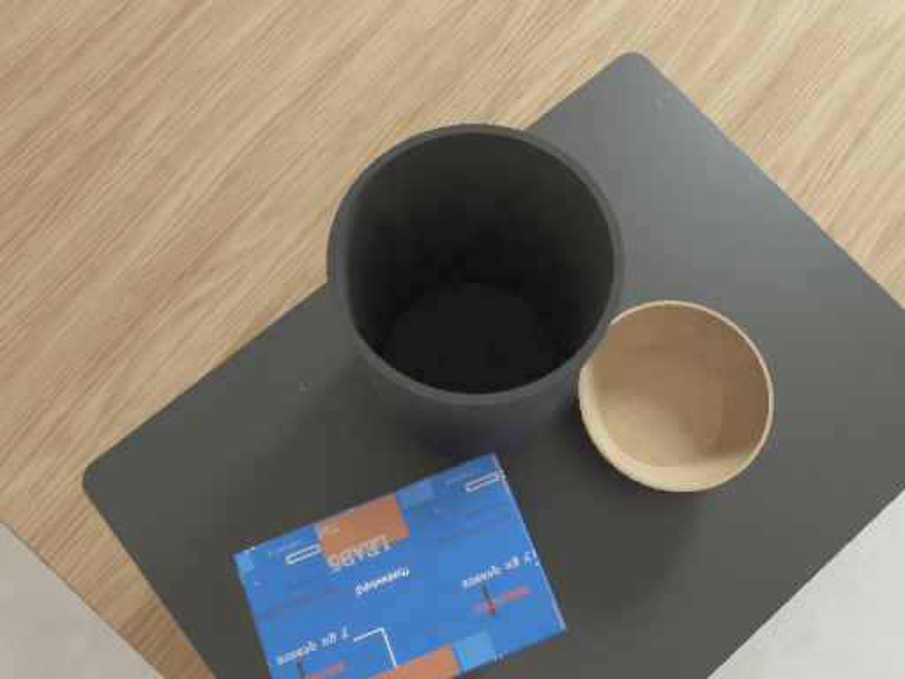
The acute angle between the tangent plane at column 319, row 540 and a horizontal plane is 0°.
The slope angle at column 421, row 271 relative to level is 90°.
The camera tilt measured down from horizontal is 75°.
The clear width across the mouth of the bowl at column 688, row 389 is 9.0 cm.
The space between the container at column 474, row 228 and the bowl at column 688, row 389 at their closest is 0.5 cm.
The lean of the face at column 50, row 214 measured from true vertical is 90°.
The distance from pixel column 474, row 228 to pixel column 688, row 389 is 14.7 cm.
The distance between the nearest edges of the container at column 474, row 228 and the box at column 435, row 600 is 1.3 cm.
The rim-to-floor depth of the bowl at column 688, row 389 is 2.9 cm.
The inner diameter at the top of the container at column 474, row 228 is 9.4 cm.
